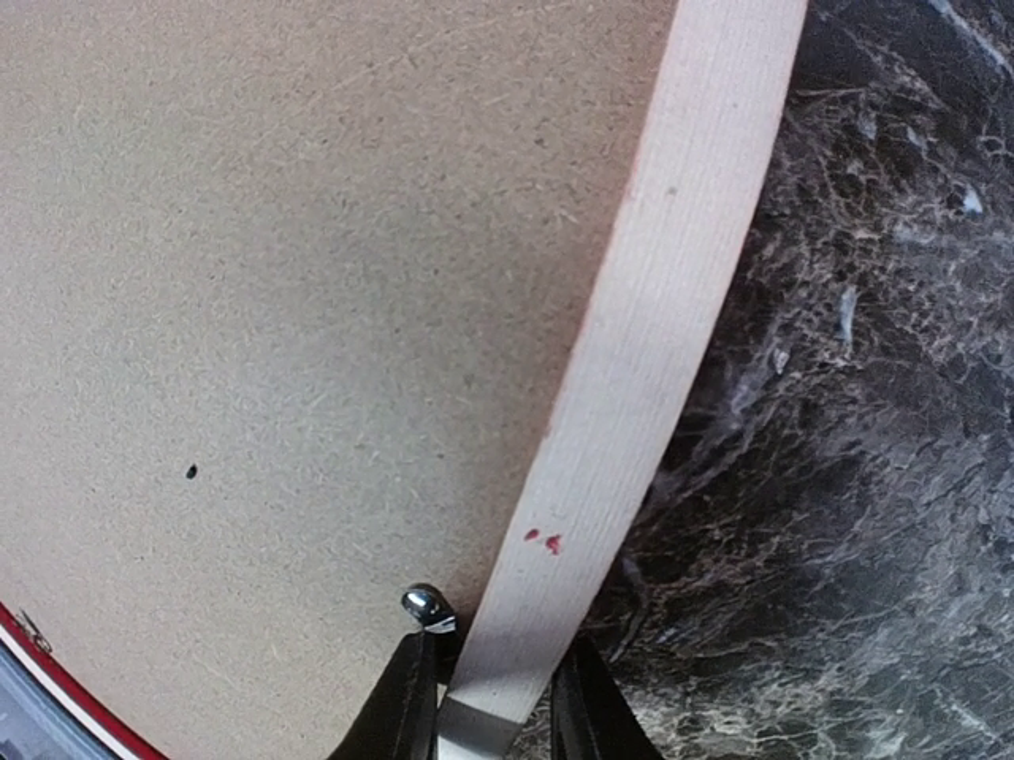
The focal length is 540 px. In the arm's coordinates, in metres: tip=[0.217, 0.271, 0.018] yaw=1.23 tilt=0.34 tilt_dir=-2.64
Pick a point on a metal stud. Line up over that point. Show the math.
Metal stud: at (422, 602)
Where the gripper would land: (497, 650)
Error right in the image: about -0.014 m
Error up in the image: about 0.010 m
Image right, in the arm's axes = (cos(yaw), sin(yaw)) = (cos(1.23), sin(1.23)) = (0.334, 0.942)
Image up, in the arm's axes = (-sin(yaw), cos(yaw)) = (-0.942, 0.334)
Move = error right * image right + error up * image up = -0.014 * (0.334, 0.942) + 0.010 * (-0.942, 0.334) = (-0.014, -0.010) m
Goal = tip + move = (0.217, 0.271) + (-0.014, -0.010) = (0.203, 0.261) m
Length of the move = sqrt((-0.014)^2 + (-0.010)^2) = 0.017 m
Lined up before moving (within 0.02 m)? 0.017 < 0.02, so yes
